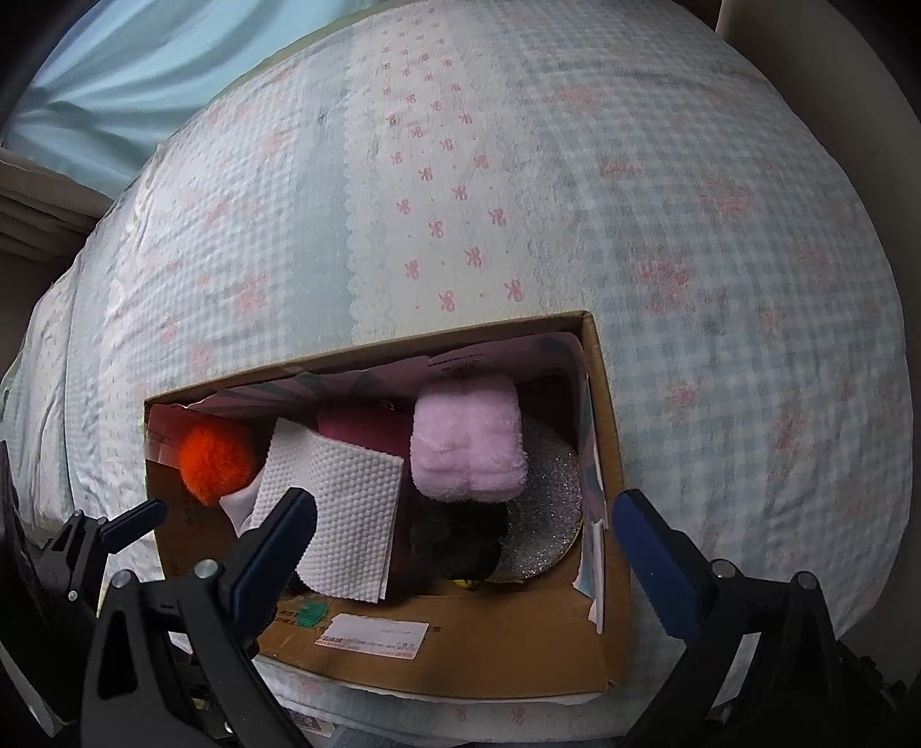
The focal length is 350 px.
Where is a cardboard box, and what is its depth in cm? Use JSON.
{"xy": [529, 640], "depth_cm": 14.6}
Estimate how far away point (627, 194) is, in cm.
21.3
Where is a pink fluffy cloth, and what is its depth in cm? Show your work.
Position in the image: (465, 445)
Edge pixels: (457, 380), (473, 500)
Size in the image = sqrt((473 - 457)^2 + (500 - 380)^2) = 121 px
Physical size ≈ 5.6 cm
Distance = focal length * physical size / size in the image = 350 * 5.6 / 121 = 16.2 cm
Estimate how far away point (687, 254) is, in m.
0.200
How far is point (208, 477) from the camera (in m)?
0.199
